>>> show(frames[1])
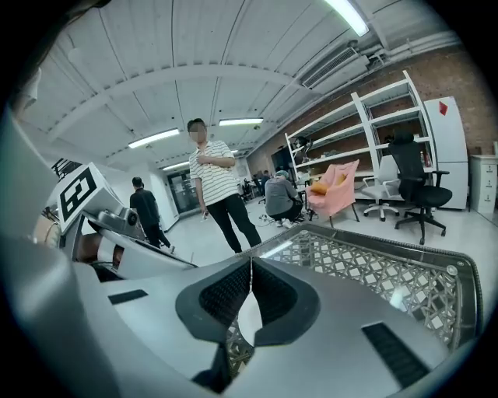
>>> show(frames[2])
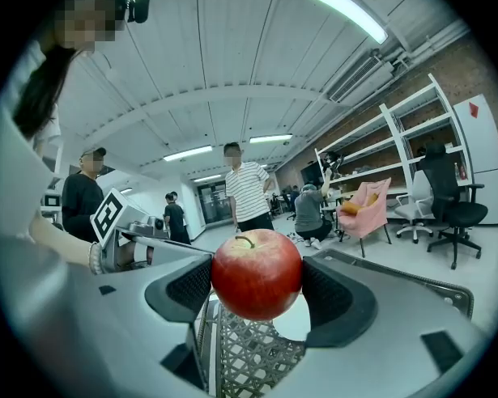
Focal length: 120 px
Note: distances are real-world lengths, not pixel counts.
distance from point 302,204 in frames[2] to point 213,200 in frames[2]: 4.6 m
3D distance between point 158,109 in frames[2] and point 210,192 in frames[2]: 4.3 m
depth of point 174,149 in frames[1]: 3.7 m
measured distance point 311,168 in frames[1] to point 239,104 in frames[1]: 2.5 m
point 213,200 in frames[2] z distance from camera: 5.6 m
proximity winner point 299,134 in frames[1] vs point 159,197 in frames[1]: Point 299,134 in frames[1]
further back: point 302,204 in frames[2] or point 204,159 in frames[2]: Point 204,159 in frames[2]
